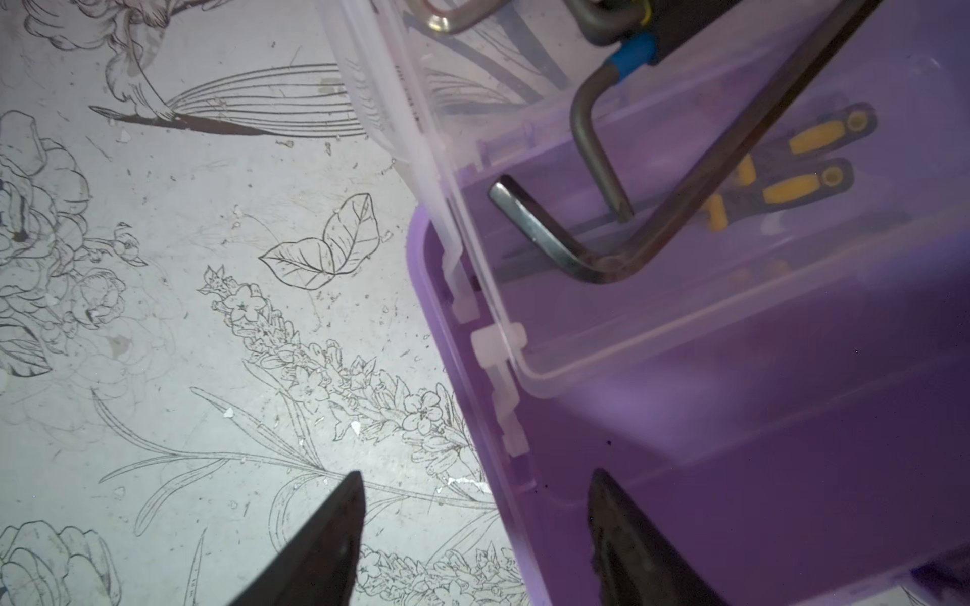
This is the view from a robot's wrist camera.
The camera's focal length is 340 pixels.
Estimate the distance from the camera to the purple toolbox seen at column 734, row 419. approx. 6.7 inches
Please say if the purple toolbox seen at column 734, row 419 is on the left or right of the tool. right
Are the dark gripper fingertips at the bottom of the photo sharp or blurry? Blurry
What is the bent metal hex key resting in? A clear plastic tray
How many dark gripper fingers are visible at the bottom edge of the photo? Two
